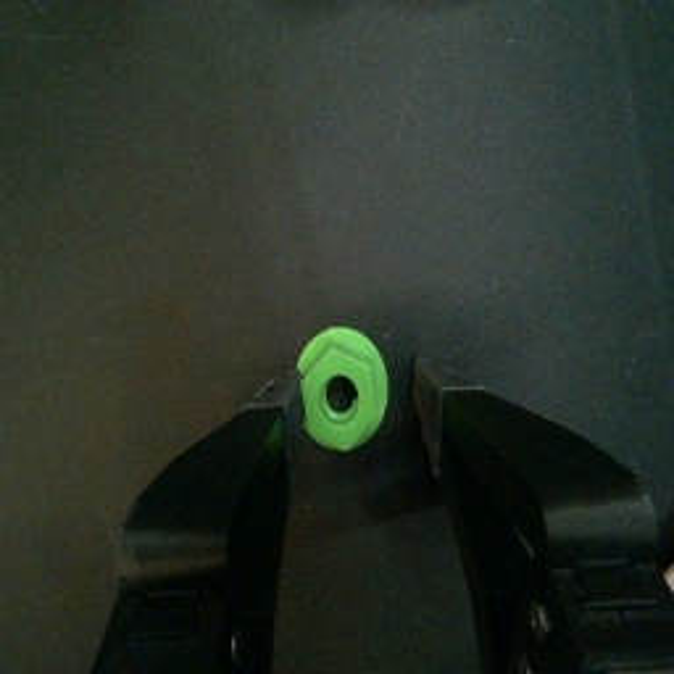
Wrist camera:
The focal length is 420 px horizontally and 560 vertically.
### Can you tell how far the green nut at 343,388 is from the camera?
136 millimeters

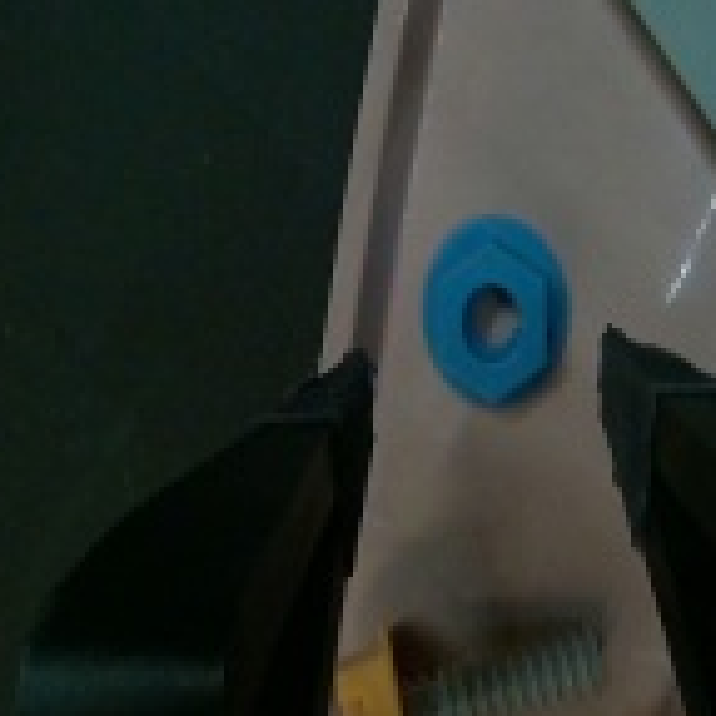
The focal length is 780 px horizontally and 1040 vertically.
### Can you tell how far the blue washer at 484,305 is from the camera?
184 millimeters

